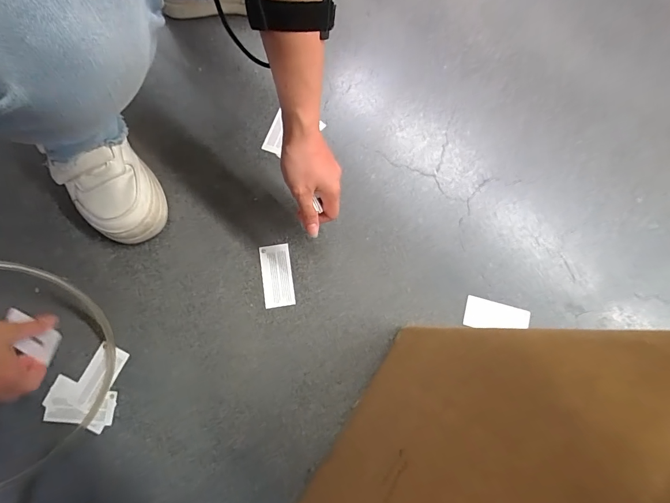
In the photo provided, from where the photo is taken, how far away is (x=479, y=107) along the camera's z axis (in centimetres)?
53.4

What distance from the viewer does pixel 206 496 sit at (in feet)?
1.385

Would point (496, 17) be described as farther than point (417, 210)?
Yes

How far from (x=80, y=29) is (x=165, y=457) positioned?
1.481ft

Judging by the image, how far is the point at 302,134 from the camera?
1.146 ft

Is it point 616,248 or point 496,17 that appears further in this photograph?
point 496,17

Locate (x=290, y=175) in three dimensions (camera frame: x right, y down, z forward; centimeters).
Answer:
(-4.6, -8.0, 37.2)

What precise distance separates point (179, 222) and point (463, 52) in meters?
0.502

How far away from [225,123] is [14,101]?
0.369 metres

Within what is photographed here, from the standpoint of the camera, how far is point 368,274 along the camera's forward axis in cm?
48.2

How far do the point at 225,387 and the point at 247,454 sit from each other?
0.083 m

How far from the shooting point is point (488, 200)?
1.658ft

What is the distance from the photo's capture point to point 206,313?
47.0cm

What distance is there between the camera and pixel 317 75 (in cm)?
32.5

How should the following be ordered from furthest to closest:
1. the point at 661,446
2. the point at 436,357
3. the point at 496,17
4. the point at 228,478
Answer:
the point at 496,17 → the point at 228,478 → the point at 436,357 → the point at 661,446

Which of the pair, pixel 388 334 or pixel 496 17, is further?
pixel 496 17

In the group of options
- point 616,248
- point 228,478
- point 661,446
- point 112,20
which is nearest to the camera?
point 661,446

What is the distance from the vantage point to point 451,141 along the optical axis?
0.520m

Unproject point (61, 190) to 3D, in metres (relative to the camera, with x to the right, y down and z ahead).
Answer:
(-0.390, -0.087, 0.503)

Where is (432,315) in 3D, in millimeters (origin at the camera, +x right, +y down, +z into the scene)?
(130, 86, 472)

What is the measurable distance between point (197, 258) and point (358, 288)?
0.225 meters

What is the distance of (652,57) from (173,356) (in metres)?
0.857

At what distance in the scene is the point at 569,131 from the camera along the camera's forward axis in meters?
0.513
